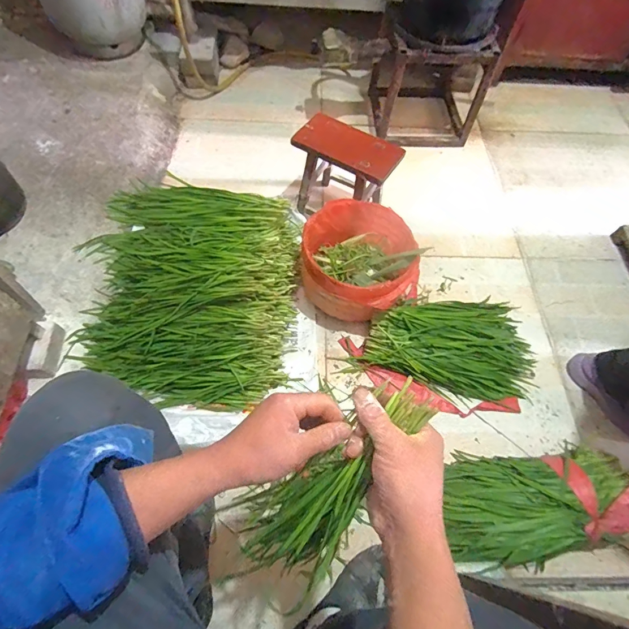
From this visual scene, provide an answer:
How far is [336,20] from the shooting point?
1572 mm

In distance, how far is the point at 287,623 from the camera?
718 mm

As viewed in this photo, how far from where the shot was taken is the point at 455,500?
763 millimetres

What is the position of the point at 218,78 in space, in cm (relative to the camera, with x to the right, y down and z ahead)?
(-37.9, -93.4, 150.3)

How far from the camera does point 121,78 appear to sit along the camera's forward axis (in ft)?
4.45

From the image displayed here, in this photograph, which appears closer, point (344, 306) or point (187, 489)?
point (187, 489)

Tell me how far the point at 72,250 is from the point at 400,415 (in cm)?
104.5

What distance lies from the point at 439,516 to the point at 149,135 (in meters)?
1.43

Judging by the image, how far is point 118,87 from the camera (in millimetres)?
1344

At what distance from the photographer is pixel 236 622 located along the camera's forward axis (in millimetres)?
726

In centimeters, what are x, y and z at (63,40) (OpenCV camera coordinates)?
(-90.0, -98.3, 136.4)

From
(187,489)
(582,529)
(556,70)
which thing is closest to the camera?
(187,489)

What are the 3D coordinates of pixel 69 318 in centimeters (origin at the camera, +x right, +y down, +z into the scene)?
(-62.7, 1.1, 97.4)

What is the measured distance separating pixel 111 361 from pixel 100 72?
110.5 centimetres

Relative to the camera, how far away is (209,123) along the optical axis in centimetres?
142.0

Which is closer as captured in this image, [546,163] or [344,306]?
[344,306]

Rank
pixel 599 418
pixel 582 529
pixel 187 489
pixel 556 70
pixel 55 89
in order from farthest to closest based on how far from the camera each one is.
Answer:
pixel 556 70 → pixel 55 89 → pixel 599 418 → pixel 582 529 → pixel 187 489

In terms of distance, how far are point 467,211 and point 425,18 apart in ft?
1.84

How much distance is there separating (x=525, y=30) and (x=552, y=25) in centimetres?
8.5

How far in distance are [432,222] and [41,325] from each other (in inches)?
43.77

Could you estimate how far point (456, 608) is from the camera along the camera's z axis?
0.974 feet

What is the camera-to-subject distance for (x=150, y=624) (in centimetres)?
37.9
